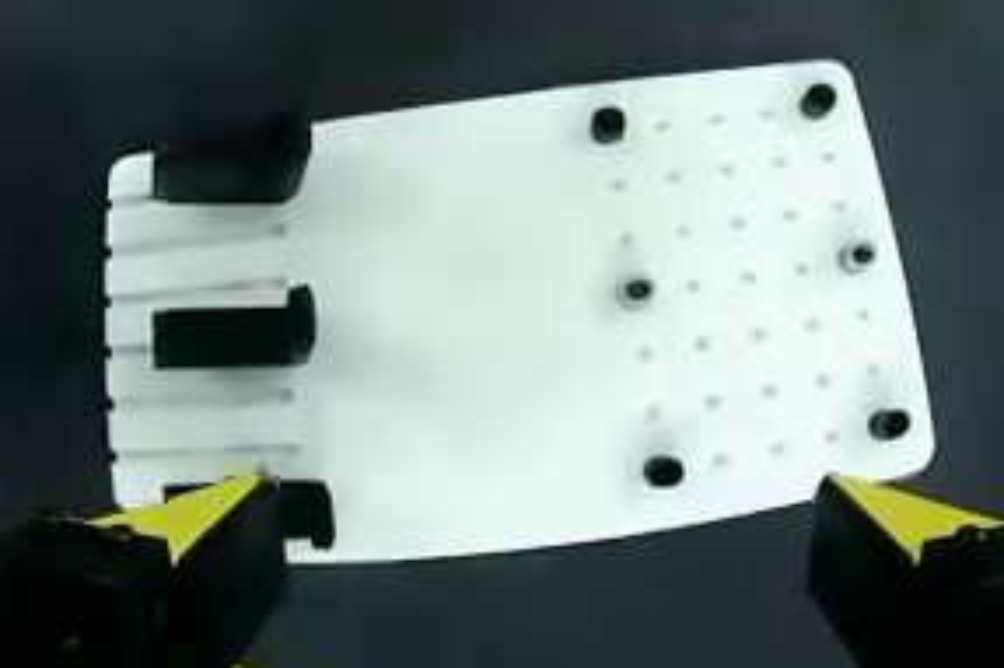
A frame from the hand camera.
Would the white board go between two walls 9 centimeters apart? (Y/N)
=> N
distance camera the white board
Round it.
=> Roughly 24 centimeters
